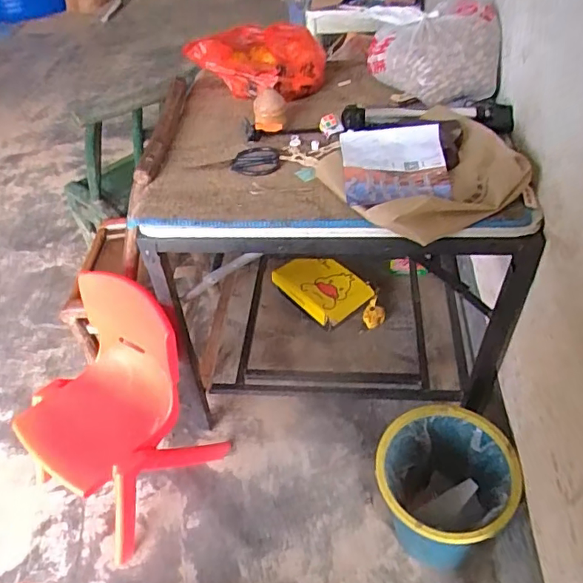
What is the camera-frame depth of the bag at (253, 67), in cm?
120.4
